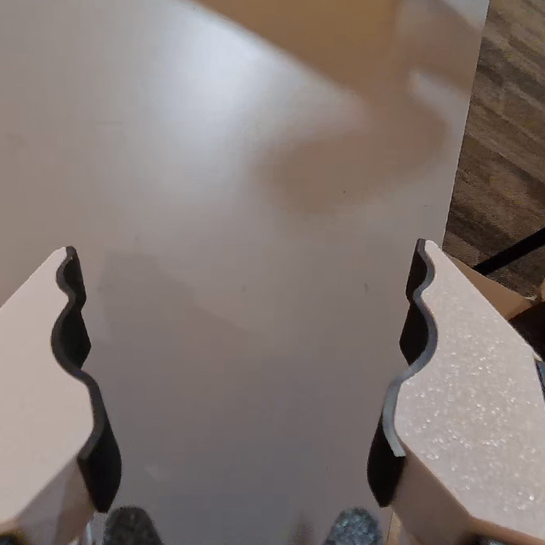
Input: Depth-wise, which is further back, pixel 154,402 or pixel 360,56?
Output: Pixel 360,56 is the farther one.
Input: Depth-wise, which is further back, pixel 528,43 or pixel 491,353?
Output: Pixel 528,43 is the farther one.
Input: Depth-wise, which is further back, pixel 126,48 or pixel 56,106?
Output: Pixel 126,48 is the farther one.
